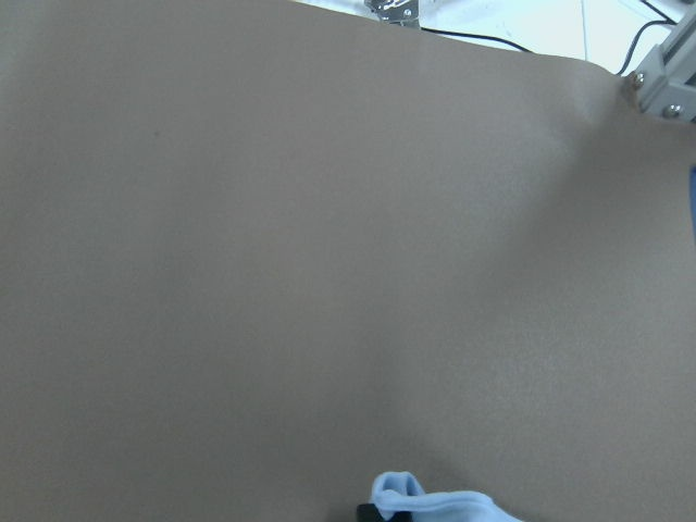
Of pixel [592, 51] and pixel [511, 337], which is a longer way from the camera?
That would be pixel [592, 51].

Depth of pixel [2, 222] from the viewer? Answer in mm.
Somewhere near 212 millimetres.

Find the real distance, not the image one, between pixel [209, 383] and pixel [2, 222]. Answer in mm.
It comes to 114 millimetres.

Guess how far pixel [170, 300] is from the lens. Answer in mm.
It's 206 millimetres away.

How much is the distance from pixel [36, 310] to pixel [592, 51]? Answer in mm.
I get 501 millimetres.

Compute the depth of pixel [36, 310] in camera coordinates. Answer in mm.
Its depth is about 198 millimetres.

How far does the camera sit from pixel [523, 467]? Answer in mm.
Maybe 194 millimetres.

